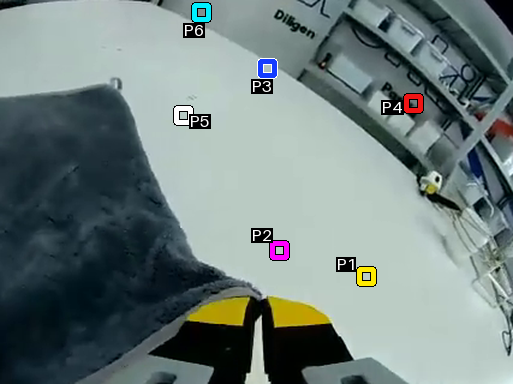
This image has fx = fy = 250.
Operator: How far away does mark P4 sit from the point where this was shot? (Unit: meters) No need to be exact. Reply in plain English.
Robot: Mark P4 is at a depth of 2.12 m.
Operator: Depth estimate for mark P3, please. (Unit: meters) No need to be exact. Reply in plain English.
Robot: The image puts mark P3 at a depth of 0.77 m.
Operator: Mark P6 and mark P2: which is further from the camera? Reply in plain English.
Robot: Comparing how far mark P6 and mark P2 are from the camera, the farther is mark P6.
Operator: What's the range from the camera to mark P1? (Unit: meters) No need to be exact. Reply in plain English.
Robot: From the viewpoint of this photo, mark P1 is 0.30 m away.
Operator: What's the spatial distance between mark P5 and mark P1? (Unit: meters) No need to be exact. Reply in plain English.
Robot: Mark P5 and mark P1 are 0.33 m apart.
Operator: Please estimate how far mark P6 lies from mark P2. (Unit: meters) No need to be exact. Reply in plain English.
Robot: Mark P6 and mark P2 are 2.77 m apart.
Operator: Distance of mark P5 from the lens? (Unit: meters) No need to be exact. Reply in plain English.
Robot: In camera coordinates, mark P5 has a depth of 0.34 m.
